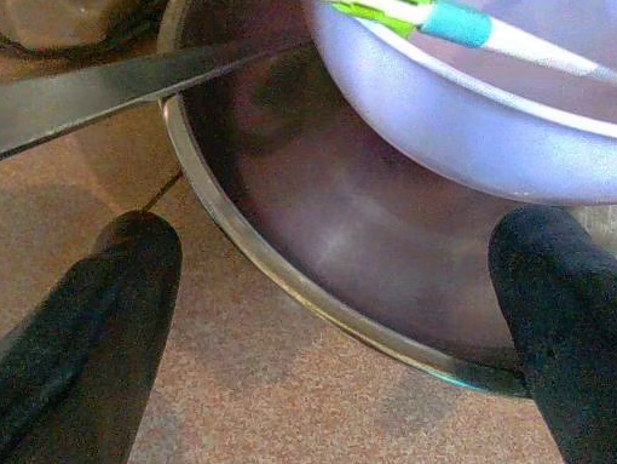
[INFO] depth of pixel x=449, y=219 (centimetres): 13.6
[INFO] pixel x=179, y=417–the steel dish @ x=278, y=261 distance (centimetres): 4.6
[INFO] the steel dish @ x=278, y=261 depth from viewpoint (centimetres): 9.6
